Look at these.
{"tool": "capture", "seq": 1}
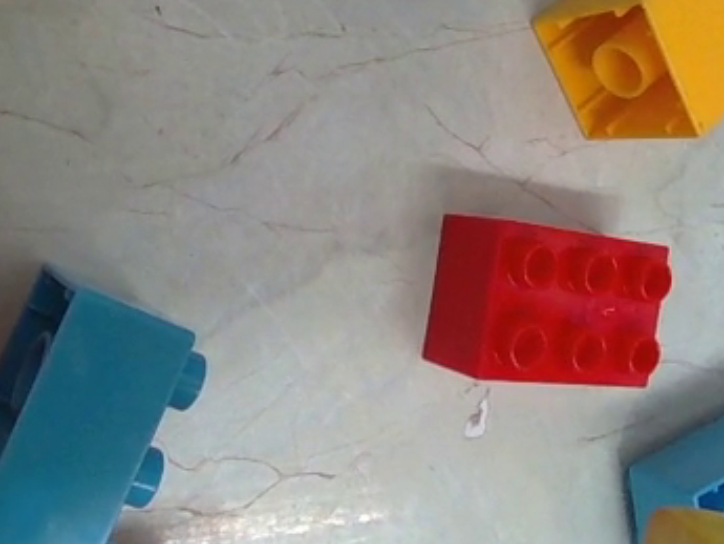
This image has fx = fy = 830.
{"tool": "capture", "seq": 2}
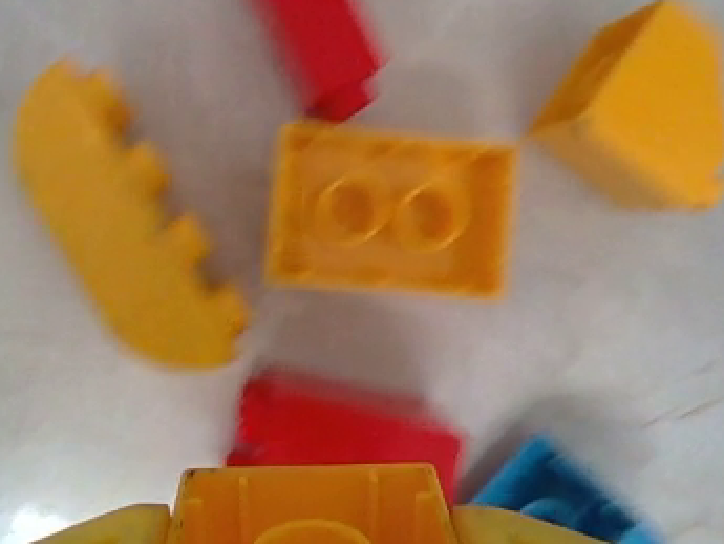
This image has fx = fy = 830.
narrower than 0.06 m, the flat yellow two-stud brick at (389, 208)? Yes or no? Yes.
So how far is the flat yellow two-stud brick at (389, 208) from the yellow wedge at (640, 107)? Roughly 0.052 m.
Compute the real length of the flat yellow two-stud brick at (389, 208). Roughly 0.049 m.
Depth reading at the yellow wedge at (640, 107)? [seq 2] Roughly 0.158 m.
